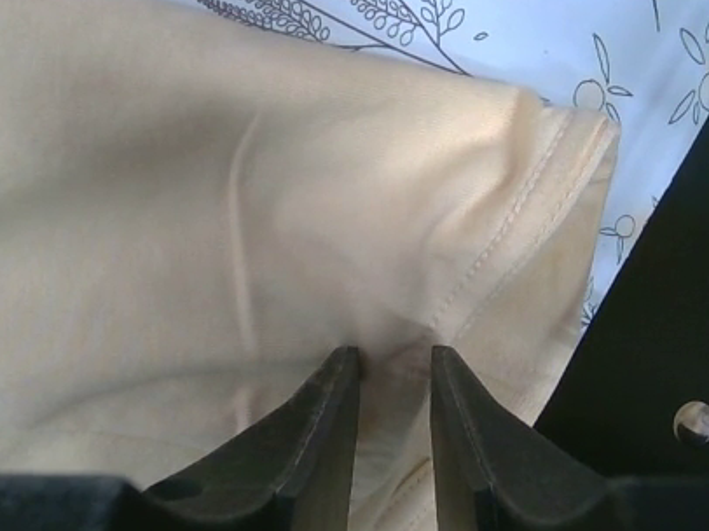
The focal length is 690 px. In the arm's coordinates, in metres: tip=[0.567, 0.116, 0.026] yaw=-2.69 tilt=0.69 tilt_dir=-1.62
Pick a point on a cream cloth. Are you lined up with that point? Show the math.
Cream cloth: pixel (124, 206)
Going straight down, the gripper lands at: (392, 363)
Offset right in the picture ≈ -0.051 m
Offset up in the picture ≈ 0.038 m
Picture right, in the arm's axes = (cos(yaw), sin(yaw)) = (cos(-2.69), sin(-2.69)) = (-0.900, -0.436)
Picture up, in the arm's axes = (-sin(yaw), cos(yaw)) = (0.436, -0.900)
Move = offset right × picture right + offset up × picture up = -0.051 × (-0.900, -0.436) + 0.038 × (0.436, -0.900) = (0.062, -0.012) m
Goal = tip + move = (0.567, 0.116) + (0.062, -0.012) = (0.629, 0.104) m
Length of the move = √(0.062² + (-0.012)²) = 0.063 m
Lined up (within 0.02 m)? 0.063 ≥ 0.02, so no
